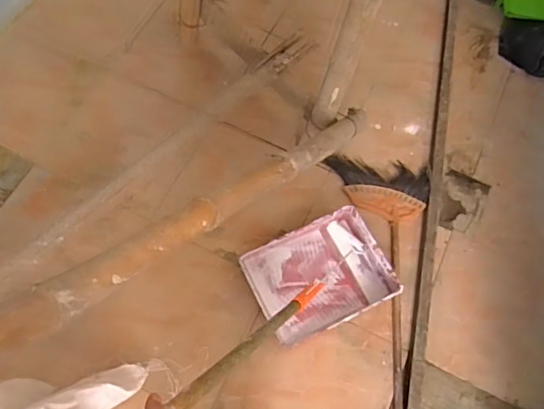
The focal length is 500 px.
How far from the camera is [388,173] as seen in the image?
5.199ft

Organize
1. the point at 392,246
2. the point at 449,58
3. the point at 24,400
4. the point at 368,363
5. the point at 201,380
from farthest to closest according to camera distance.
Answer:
1. the point at 449,58
2. the point at 392,246
3. the point at 368,363
4. the point at 24,400
5. the point at 201,380

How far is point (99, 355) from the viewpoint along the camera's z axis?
4.508 feet

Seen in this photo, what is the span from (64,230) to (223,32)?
847mm

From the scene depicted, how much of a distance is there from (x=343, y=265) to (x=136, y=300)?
0.60 m

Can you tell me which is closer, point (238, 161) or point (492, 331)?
point (492, 331)

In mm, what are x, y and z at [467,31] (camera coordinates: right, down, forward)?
(691, -614, 1834)

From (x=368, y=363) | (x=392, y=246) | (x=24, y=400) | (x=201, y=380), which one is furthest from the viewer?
(x=392, y=246)

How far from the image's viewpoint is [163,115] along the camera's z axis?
1692mm

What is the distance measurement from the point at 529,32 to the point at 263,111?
37.54 inches

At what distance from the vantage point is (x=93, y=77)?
167.1 cm

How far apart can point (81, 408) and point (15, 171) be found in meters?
0.76

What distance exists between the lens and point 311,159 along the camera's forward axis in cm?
117.8

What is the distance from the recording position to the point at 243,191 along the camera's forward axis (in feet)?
3.09

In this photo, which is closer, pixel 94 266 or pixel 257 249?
pixel 94 266

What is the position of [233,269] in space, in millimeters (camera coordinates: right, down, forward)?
(-110, 183, 1425)

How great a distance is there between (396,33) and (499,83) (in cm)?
38.9

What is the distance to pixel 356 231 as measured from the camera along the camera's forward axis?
1.45 metres

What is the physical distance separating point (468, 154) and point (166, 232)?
47.05 inches

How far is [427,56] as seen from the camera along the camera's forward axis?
5.825 ft

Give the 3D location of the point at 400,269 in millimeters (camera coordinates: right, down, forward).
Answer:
(366, 186, 1463)

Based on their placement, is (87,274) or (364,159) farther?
(364,159)

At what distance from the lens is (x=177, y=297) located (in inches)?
56.36
